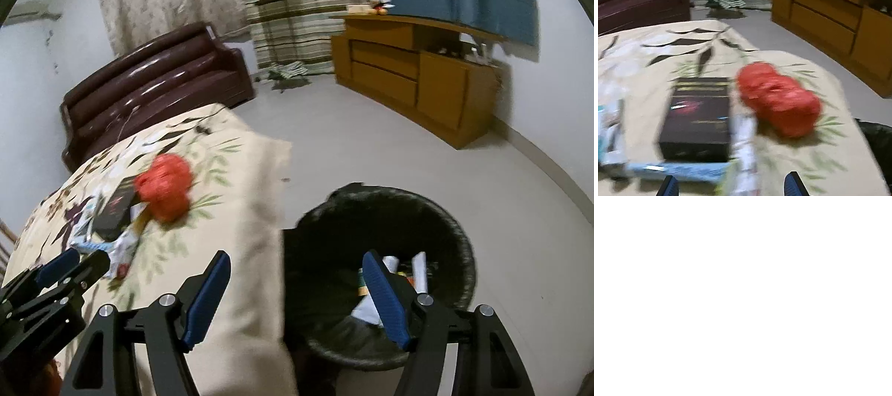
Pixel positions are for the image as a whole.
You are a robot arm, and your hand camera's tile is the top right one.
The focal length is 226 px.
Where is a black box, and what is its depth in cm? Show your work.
Location: (698, 118)
Endpoints: (664, 118), (730, 120)
Span in the image = √((730 − 664)² + (120 − 118)²) = 66 px
Actual span ≈ 5.3 cm
Depth = focal length × actual span ÷ span in the image = 226 × 5.3 ÷ 66 = 18.1 cm
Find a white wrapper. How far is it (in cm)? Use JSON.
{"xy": [744, 166], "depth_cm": 15.2}
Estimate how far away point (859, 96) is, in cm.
120.2
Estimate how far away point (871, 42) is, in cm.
112.1
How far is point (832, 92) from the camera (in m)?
0.24
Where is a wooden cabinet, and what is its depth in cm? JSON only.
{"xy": [848, 16], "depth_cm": 120.1}
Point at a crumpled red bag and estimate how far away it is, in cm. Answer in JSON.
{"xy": [778, 102], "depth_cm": 17.2}
